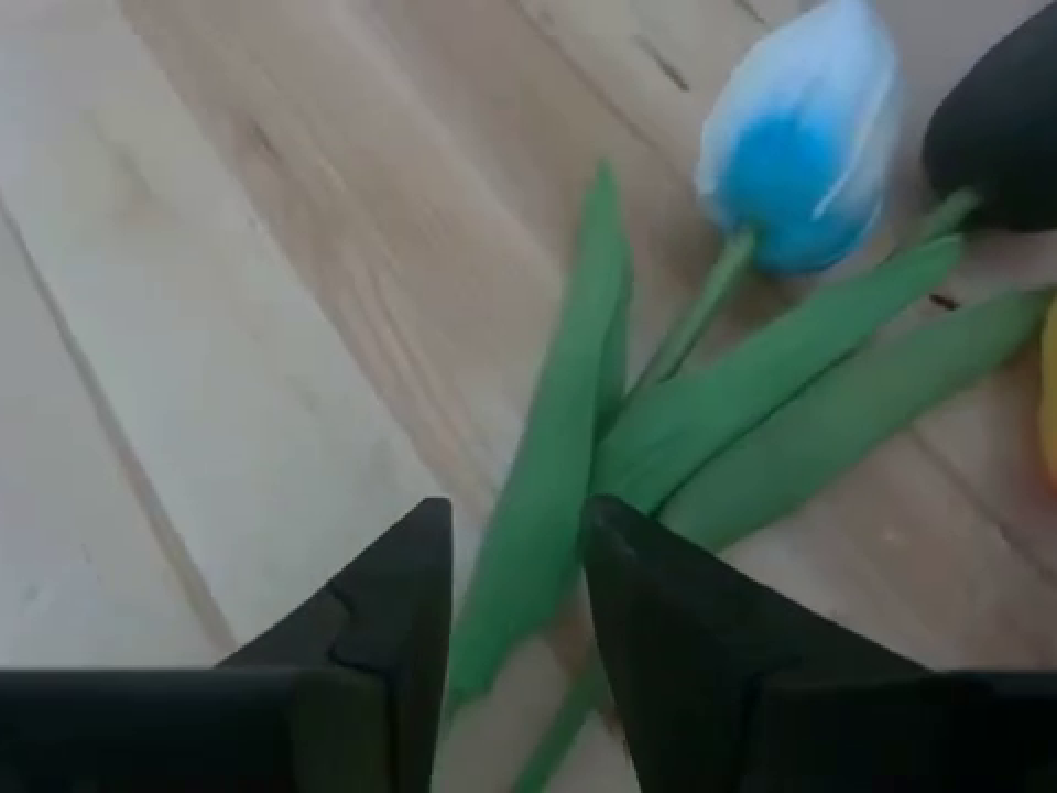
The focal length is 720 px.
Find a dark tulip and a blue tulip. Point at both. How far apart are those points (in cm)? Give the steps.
Dark tulip: pixel (1038, 139), depth ≈ 12.2 cm
Blue tulip: pixel (798, 146), depth ≈ 11.5 cm
Offset in the image plane ≈ 4.5 cm
Depth offset = 12.2 - 11.5 = 0.7 cm
Straight-line distance = √(offset in the image plane² + depth offset²) = √(4.5² + 0.7²) = 4.6 cm
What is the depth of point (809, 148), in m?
0.11
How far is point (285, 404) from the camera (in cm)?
13.5
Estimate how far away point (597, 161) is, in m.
0.15
